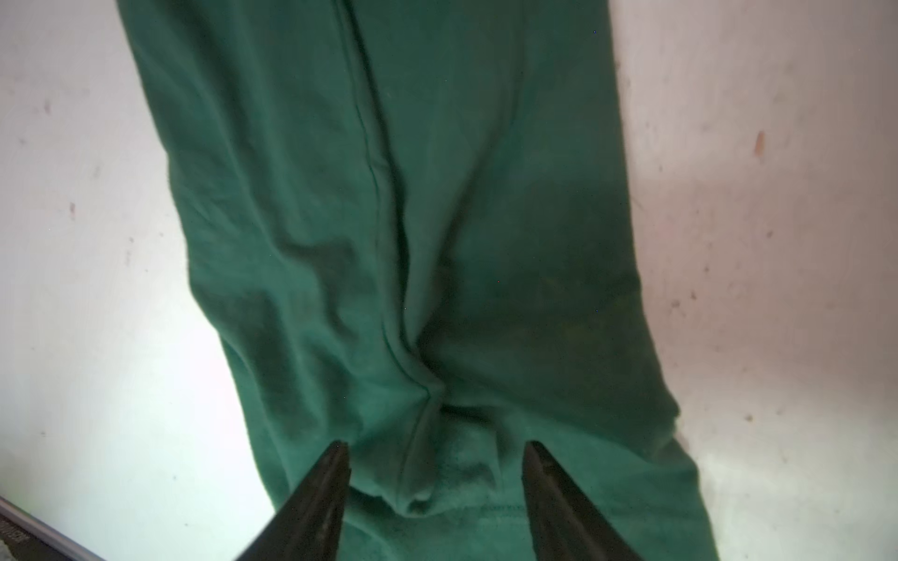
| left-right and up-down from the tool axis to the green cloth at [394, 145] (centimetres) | left: 1.5, up: 7.5 |
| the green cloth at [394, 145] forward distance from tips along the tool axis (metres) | 0.080 |
